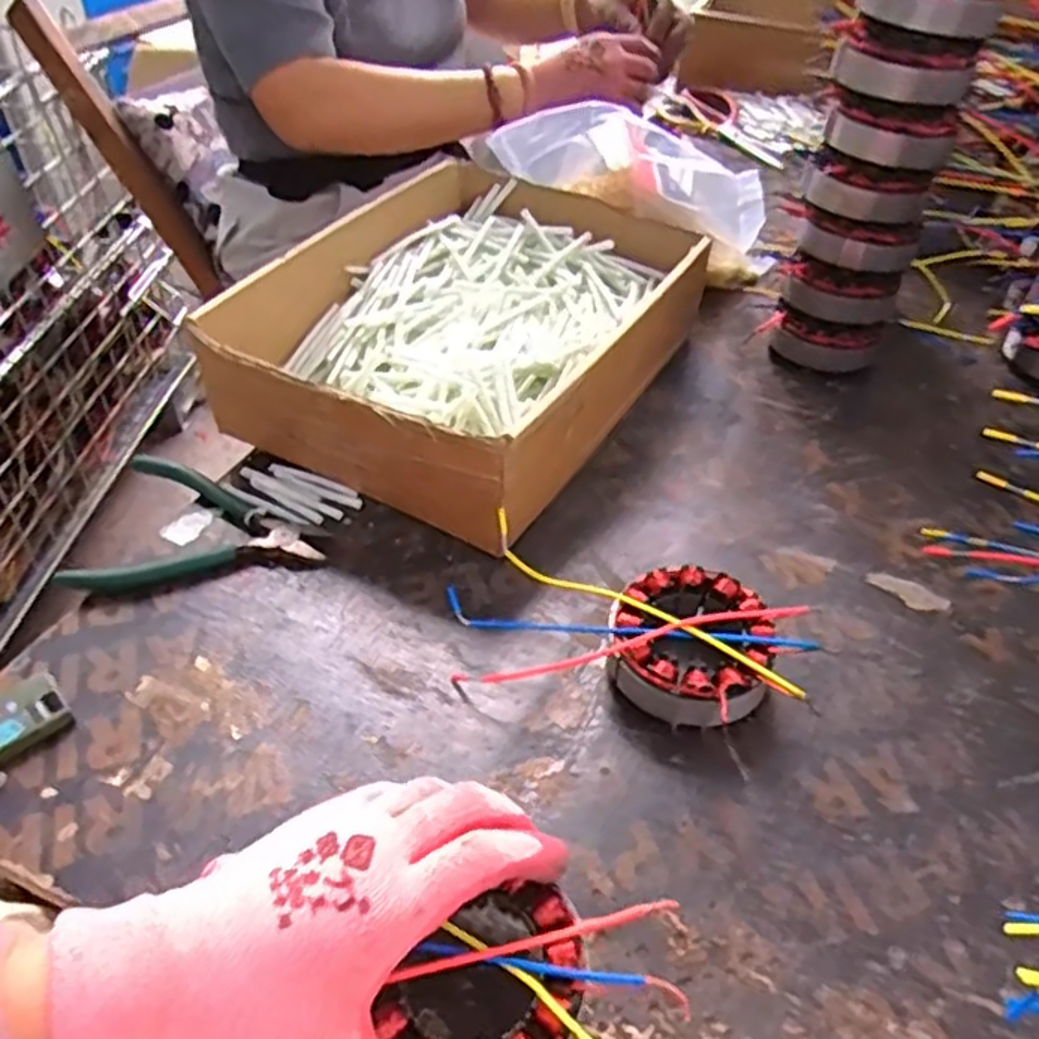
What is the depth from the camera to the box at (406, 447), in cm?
62.7
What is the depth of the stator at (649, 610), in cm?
47.3
